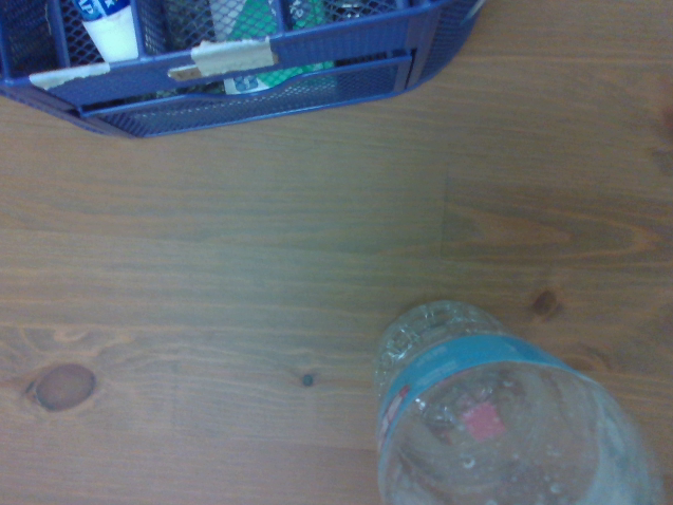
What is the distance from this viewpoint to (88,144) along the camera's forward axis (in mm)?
298

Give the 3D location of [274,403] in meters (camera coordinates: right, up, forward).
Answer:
(-0.029, -0.070, 0.299)

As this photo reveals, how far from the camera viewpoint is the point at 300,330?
0.298 m

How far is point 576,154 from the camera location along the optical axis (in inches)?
11.49

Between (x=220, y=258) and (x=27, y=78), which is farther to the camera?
(x=220, y=258)

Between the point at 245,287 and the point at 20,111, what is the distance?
13.2cm

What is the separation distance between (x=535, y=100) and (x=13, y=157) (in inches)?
9.49

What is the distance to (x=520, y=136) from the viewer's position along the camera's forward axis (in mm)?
292

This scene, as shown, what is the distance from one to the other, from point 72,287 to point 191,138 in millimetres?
89

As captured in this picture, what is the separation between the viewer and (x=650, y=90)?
29.0cm

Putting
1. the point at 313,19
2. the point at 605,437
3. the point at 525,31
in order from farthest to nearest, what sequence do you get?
the point at 525,31 > the point at 313,19 > the point at 605,437

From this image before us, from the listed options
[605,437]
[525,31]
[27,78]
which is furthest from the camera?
[525,31]

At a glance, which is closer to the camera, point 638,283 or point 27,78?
point 27,78

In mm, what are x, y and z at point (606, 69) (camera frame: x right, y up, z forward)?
(122, 83, 290)

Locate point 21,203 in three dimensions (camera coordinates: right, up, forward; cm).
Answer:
(-14.6, 2.3, 30.0)

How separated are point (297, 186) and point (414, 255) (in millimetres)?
63

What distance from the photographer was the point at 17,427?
0.303 meters

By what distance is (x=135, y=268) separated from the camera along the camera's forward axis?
299 mm

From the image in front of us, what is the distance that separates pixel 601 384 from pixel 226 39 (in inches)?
8.86

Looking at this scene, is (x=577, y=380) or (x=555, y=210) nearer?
(x=577, y=380)

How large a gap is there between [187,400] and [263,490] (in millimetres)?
55

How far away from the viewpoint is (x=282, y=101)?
273 millimetres

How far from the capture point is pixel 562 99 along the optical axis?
29.1cm
